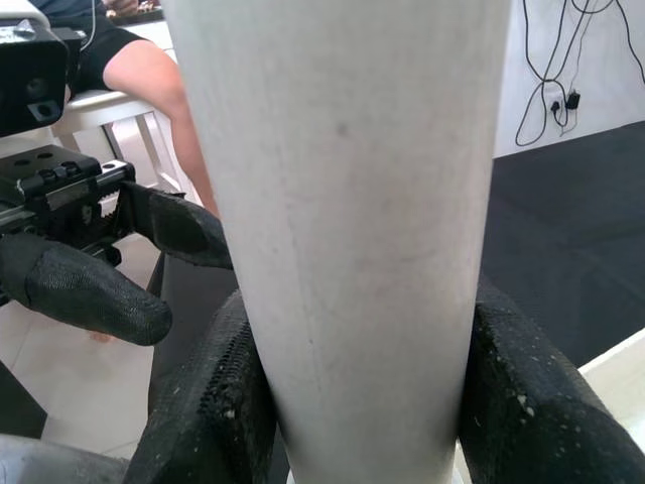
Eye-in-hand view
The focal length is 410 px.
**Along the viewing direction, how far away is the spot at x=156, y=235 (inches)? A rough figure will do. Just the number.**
7

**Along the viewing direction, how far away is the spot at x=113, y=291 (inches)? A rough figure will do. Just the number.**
5

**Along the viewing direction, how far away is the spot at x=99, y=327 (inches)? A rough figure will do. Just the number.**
5

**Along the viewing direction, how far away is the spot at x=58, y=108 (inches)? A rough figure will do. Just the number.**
7

